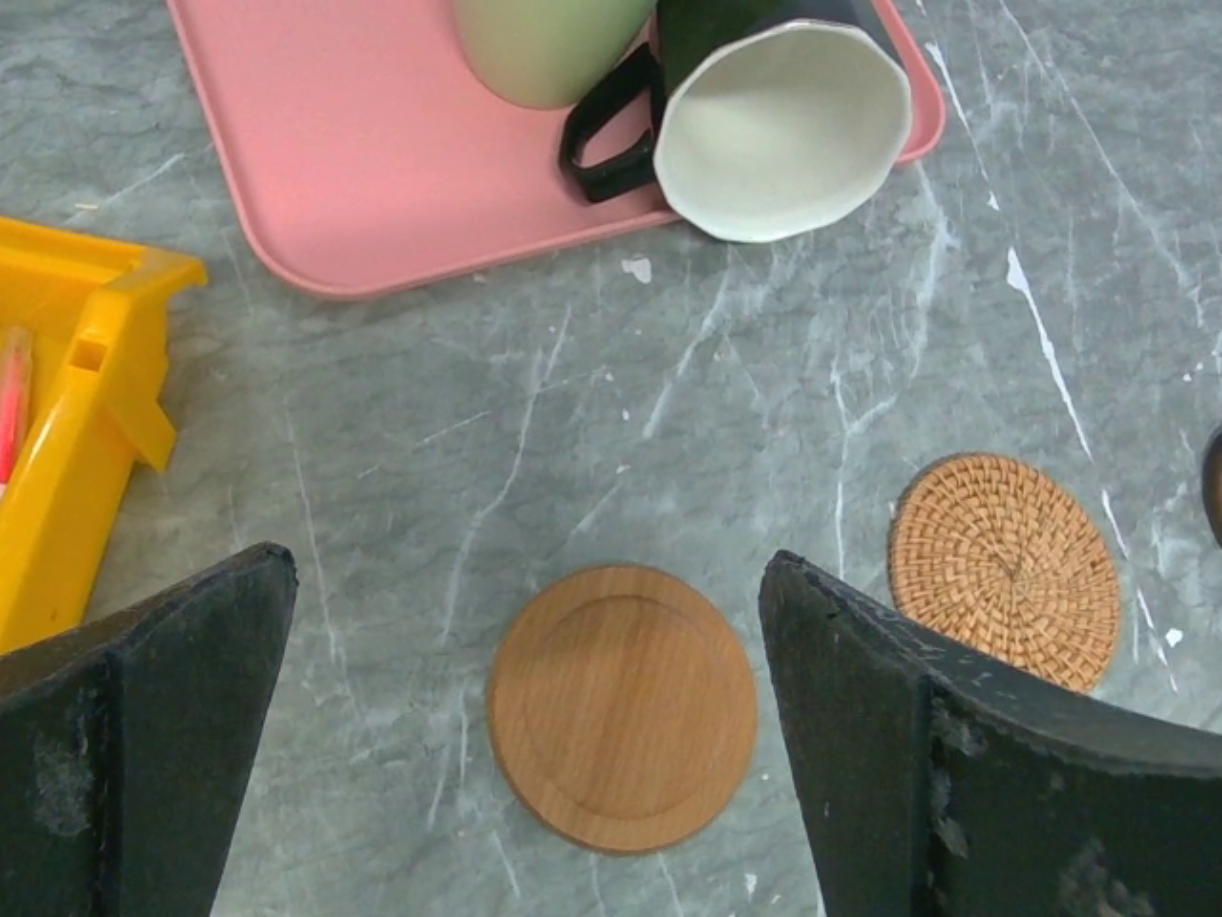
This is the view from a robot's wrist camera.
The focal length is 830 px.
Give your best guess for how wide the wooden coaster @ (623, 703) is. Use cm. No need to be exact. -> About 9 centimetres.
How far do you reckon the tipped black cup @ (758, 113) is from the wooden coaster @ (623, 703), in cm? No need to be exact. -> About 22 centimetres.
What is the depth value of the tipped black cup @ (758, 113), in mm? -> About 312 millimetres.
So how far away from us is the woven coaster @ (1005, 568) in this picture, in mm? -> About 314 millimetres.
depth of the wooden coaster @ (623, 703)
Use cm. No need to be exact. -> About 27 centimetres.
